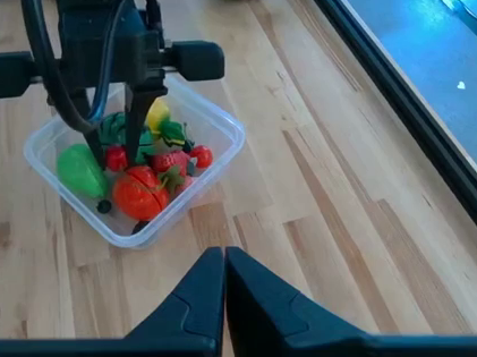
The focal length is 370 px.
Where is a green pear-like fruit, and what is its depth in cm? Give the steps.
Position in the image: (79, 173)
Opposite edges: (65, 149), (94, 197)
Apparent size = √((94 - 65)² + (197 - 149)²) = 56 px
Actual size ≈ 6.0 cm
Depth = focal length × actual size / apparent size = 370 × 6.0 / 56 = 39.6 cm
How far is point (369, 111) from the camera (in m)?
0.45
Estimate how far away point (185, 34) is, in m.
0.52
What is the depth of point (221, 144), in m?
0.43
